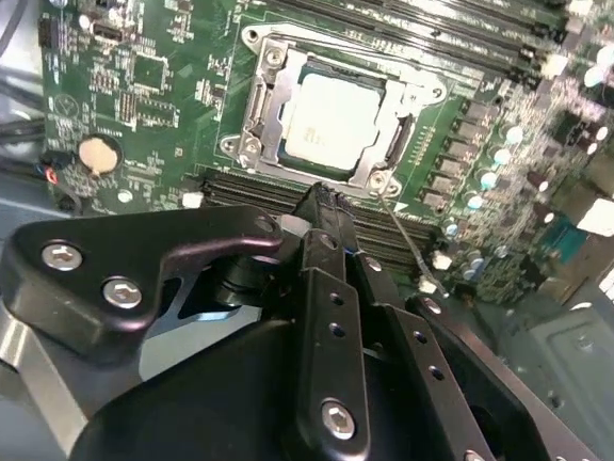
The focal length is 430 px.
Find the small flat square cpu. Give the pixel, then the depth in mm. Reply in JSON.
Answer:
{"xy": [330, 121], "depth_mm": 211}

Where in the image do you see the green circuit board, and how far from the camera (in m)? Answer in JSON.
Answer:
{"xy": [159, 88], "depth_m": 0.208}

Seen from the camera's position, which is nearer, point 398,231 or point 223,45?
point 223,45

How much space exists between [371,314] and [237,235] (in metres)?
0.038

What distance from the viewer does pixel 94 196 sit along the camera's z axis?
24.1cm

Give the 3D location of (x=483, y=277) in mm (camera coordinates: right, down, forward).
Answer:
(115, 31, 277)

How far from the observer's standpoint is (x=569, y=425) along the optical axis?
19.6 centimetres

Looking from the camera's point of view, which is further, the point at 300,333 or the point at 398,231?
the point at 398,231

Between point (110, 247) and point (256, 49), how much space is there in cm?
15.1

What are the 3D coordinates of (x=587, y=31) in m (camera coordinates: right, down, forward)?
(0.129, -0.092, 0.197)

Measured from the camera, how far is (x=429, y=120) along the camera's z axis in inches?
8.62

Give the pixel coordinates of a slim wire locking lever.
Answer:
(402, 232)

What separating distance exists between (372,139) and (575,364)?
0.150m

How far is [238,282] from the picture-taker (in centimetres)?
10.6

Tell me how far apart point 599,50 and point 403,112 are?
9.1 centimetres

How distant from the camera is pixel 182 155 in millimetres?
228

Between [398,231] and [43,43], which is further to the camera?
[398,231]

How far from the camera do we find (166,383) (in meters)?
0.063

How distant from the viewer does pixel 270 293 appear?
0.111 m

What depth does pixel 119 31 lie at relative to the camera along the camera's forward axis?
0.184 meters

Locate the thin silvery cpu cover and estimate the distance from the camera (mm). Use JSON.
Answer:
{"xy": [414, 85], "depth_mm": 206}
